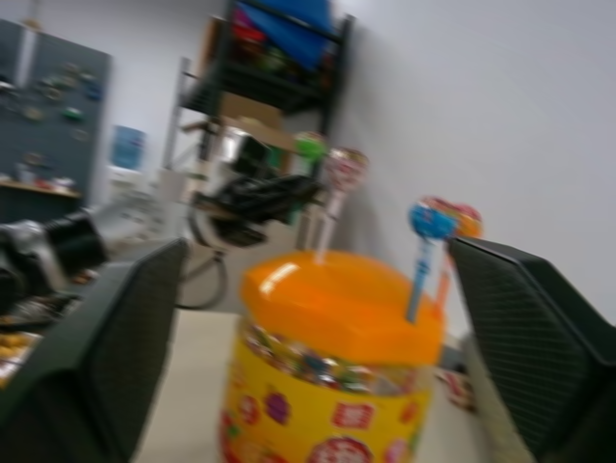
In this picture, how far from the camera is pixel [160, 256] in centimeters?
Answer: approx. 8.2 centimetres
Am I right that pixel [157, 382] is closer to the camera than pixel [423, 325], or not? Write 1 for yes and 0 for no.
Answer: 1
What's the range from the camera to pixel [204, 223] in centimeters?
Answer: approx. 36.0 centimetres
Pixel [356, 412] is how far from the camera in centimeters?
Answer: approx. 22.5 centimetres
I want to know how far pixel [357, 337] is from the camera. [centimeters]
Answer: approx. 22.6 centimetres
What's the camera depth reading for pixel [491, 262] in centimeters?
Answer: approx. 8.1 centimetres
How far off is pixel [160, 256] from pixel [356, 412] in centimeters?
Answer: approx. 18.6 centimetres
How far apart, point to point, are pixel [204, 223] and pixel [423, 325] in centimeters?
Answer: approx. 22.0 centimetres
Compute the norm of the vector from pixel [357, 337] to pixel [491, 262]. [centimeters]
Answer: approx. 15.5 centimetres
